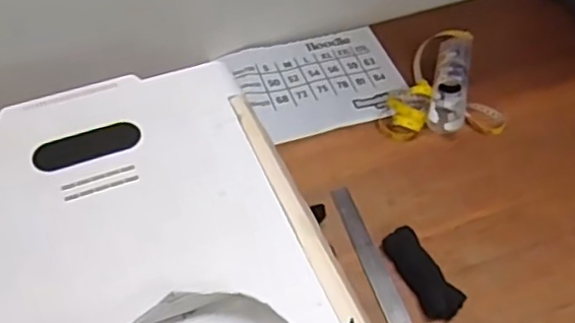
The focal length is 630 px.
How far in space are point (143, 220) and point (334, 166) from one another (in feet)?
1.14

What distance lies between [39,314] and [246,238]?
0.22m

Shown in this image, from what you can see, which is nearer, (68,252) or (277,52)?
(68,252)

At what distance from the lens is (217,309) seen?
604mm

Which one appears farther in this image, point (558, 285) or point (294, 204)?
point (558, 285)

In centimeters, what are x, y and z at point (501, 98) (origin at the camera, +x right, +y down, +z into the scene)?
(37.3, -11.1, 112.5)

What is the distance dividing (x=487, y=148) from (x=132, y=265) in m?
0.57

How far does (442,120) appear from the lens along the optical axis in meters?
1.00

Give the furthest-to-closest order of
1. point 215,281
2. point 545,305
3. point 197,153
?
point 545,305 → point 197,153 → point 215,281

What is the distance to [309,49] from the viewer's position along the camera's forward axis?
3.627 ft

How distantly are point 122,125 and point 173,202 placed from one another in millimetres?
124

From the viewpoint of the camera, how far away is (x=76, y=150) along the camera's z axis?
2.353ft

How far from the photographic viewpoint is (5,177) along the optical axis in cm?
68.7

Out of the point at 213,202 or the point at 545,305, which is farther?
the point at 545,305

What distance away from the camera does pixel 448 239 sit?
87.9 centimetres

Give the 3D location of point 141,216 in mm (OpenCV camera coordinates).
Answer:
(-160, 61, 685)

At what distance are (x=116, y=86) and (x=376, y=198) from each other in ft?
1.28

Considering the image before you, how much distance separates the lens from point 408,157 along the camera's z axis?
955 mm

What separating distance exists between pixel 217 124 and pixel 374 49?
45.4cm

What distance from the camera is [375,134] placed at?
3.257 feet

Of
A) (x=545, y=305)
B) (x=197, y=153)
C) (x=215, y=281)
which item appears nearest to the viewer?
(x=215, y=281)

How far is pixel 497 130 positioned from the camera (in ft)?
3.31

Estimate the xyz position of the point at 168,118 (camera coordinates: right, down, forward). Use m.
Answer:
(-0.143, -0.052, 0.750)
